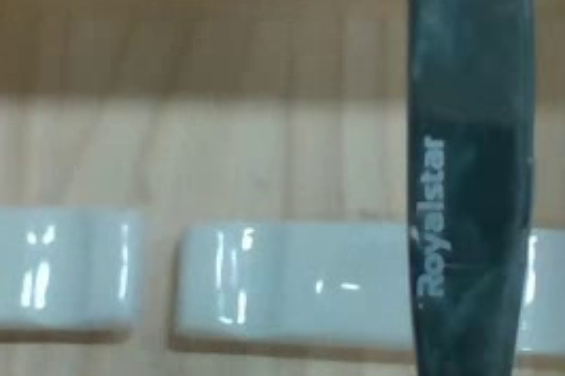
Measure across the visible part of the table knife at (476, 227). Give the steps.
True span ~ 1.6 cm
Edges: (408, 227), (529, 227)
Apparent span = 529 - 408 = 121 px
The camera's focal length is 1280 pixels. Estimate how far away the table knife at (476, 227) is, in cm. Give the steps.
Distance from the camera = focal length * true span / apparent span = 1280 * 1.6 / 121 = 16.9 cm
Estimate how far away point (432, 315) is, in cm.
17.0
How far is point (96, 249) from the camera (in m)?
0.33
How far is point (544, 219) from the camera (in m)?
0.33
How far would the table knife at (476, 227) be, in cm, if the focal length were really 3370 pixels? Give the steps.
Distance from the camera = focal length * true span / apparent span = 3370 * 1.6 / 121 = 44.6 cm
